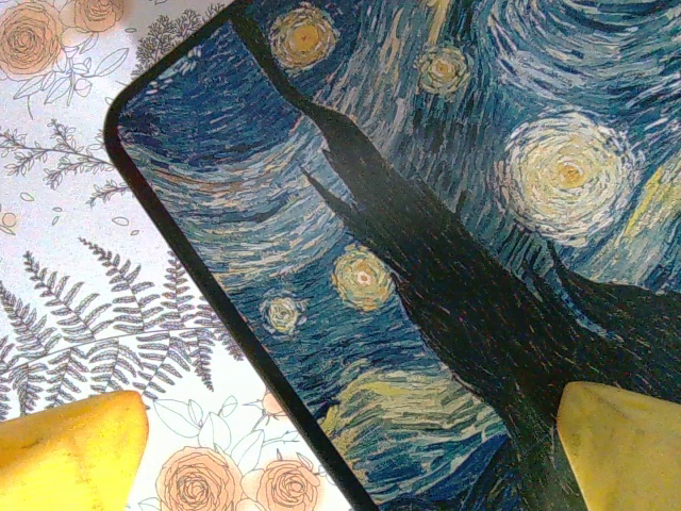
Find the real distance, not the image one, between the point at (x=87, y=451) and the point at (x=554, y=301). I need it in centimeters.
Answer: 10.1 centimeters
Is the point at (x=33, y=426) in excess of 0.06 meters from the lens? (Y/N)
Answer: Y
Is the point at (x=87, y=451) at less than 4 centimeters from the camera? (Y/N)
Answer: N
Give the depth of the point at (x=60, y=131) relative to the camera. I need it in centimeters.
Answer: 20.5 centimeters
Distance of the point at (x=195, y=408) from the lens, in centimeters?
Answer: 18.8 centimeters
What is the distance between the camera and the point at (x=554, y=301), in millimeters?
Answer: 95 millimeters
